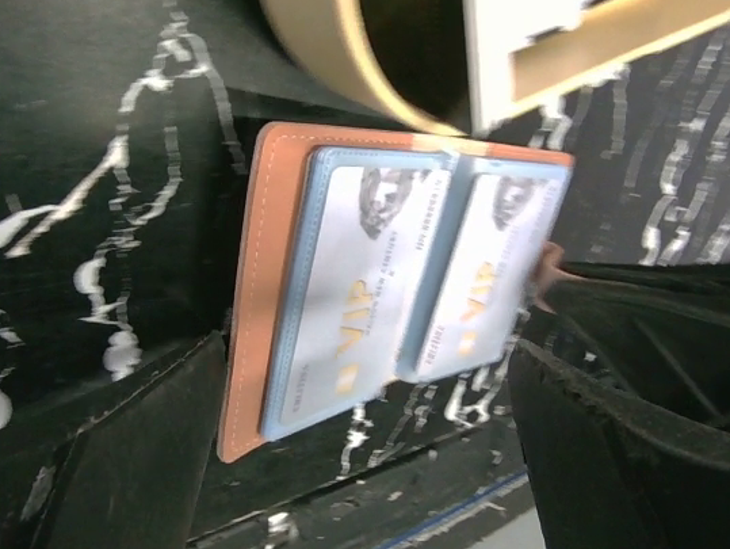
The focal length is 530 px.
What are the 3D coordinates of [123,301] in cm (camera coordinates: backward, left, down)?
(-14.2, 6.4, 0.7)

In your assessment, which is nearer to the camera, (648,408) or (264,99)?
(648,408)

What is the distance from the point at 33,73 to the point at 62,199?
0.091 feet

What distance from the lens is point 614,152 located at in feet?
0.836

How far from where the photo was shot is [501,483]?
361 millimetres

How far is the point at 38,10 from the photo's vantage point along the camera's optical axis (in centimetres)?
10.4

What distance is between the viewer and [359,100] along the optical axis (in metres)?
0.121

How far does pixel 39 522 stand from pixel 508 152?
173 millimetres

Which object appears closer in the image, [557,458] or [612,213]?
[557,458]

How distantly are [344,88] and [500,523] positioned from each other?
36.8 cm

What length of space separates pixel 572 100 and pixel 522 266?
71 millimetres

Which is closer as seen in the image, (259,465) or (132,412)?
(132,412)

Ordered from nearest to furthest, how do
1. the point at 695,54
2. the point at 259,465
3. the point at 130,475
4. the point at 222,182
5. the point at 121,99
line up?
the point at 130,475
the point at 121,99
the point at 222,182
the point at 259,465
the point at 695,54

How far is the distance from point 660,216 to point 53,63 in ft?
1.057

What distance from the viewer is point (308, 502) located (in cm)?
23.7

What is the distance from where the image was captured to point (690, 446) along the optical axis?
72 millimetres

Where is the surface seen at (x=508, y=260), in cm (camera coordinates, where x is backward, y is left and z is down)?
(-21.9, -5.9, -0.6)

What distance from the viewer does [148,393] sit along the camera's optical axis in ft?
0.325

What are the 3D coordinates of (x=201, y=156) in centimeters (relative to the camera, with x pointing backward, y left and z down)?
(-13.7, 4.2, -3.0)

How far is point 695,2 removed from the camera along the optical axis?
180 mm

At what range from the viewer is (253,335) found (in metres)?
0.149

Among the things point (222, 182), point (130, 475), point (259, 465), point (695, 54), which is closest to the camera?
point (130, 475)

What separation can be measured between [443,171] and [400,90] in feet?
0.148
